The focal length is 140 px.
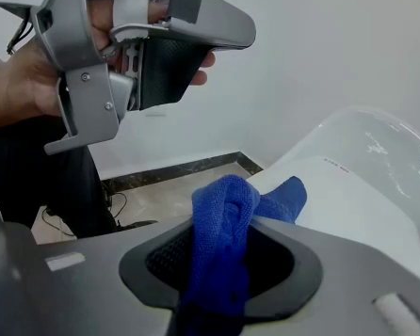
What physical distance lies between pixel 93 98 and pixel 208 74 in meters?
0.607

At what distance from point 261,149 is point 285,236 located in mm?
847

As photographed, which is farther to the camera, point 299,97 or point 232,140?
point 232,140

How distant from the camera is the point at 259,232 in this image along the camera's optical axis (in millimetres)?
82

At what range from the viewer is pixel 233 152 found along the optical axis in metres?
0.967

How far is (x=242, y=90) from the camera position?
2.248 ft

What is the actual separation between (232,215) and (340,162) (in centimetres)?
35.9

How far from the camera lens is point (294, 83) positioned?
0.561 metres

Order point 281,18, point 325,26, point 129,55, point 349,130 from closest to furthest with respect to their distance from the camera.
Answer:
point 129,55
point 349,130
point 325,26
point 281,18

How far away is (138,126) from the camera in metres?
0.546

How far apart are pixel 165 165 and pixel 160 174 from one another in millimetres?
49

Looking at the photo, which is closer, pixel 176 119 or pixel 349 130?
pixel 349 130

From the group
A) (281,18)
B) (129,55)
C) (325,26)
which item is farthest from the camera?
(281,18)

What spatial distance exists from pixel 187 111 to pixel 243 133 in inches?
17.28

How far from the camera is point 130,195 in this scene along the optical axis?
643 millimetres

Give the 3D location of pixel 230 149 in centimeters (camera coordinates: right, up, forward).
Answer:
(14.1, 12.4, 93.9)

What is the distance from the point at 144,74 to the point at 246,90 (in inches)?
29.50

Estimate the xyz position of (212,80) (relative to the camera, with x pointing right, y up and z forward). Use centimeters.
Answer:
(0.5, 39.9, 57.4)

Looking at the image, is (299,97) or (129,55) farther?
(299,97)

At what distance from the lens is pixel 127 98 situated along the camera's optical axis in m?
0.085

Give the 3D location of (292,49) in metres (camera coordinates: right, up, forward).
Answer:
(0.416, 0.589, 0.493)

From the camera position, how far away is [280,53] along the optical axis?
0.553 m

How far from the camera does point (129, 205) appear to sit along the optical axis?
60.5cm
